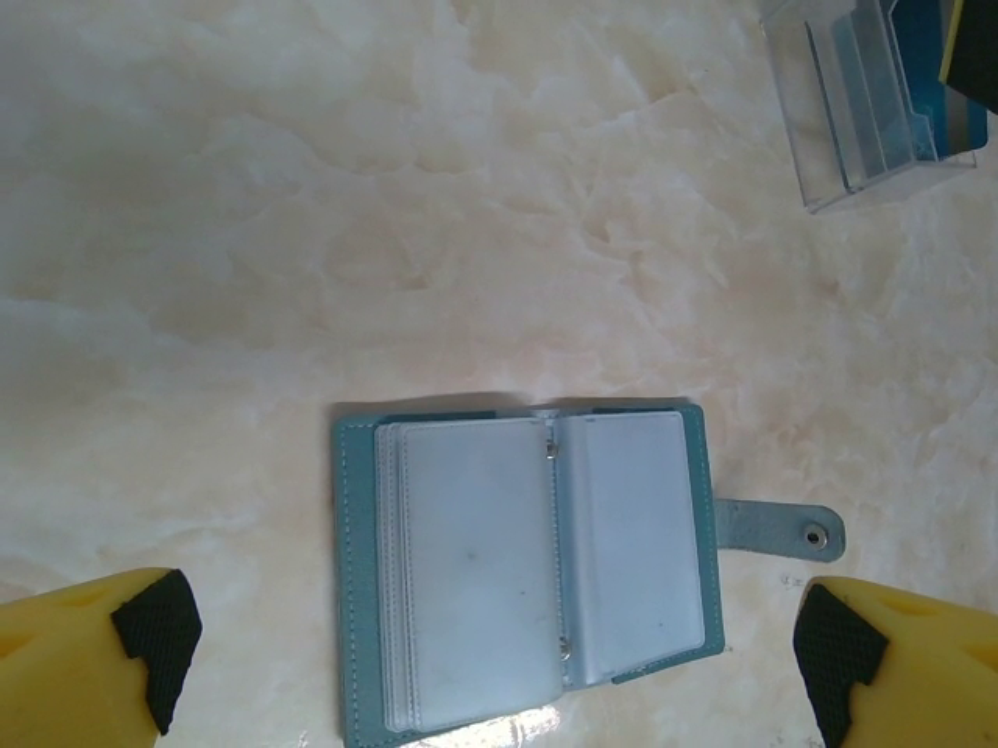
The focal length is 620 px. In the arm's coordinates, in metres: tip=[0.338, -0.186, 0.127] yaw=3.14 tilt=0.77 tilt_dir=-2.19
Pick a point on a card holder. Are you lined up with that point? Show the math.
Card holder: pixel (530, 571)
Where the gripper would land if lowered vertically: (316, 535)
Error right in the picture ≈ 0.069 m
Error up in the picture ≈ -0.013 m
Picture right, in the arm's axes = (cos(yaw), sin(yaw)) = (cos(3.14), sin(3.14)) = (-1.000, 0.002)
Picture up, in the arm's axes = (-sin(yaw), cos(yaw)) = (-0.002, -1.000)
Move = error right × picture right + error up × picture up = 0.069 × (-1.000, 0.002) + (-0.013) × (-0.002, -1.000) = (-0.069, 0.013) m
Target = tip + move = (0.338, -0.186) + (-0.069, 0.013) = (0.269, -0.173) m
Length of the move = √((-0.069)² + 0.013²) = 0.070 m
Lined up (within 0.02 m)? 0.070 ≥ 0.02, so no
